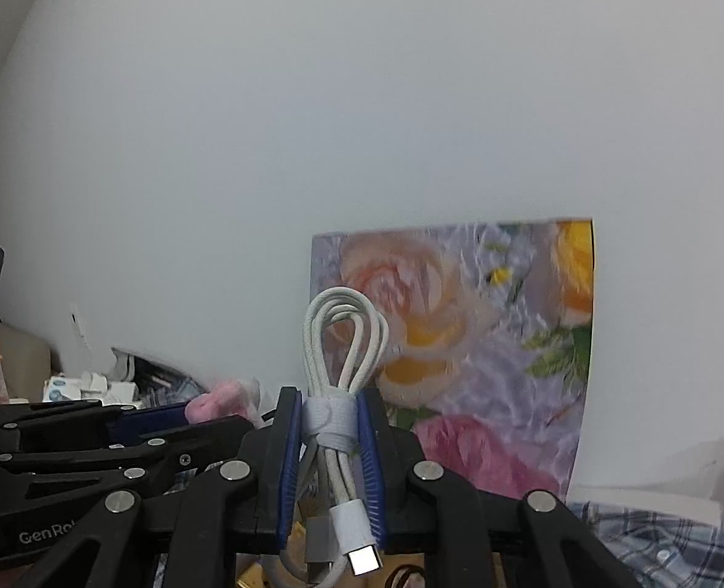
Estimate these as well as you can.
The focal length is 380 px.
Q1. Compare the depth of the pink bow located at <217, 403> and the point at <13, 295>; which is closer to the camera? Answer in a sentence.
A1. Between the pink bow located at <217, 403> and the point at <13, 295>, the one closer to the camera is the pink bow located at <217, 403>.

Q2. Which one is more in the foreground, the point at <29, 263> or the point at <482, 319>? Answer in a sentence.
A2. Comparing the point at <29, 263> with the point at <482, 319>, the nearer to the camera is the point at <482, 319>.

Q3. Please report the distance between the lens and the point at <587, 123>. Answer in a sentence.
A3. From the look of it, the point at <587, 123> is 11.2 in from the camera.

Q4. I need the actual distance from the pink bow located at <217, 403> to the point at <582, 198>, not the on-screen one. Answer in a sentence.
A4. The direct distance between the pink bow located at <217, 403> and the point at <582, 198> works out to 13.3 in.

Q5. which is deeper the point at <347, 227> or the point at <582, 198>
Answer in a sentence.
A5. Depth comparison of the point at <347, 227> and the point at <582, 198>: the farther is the point at <347, 227>.

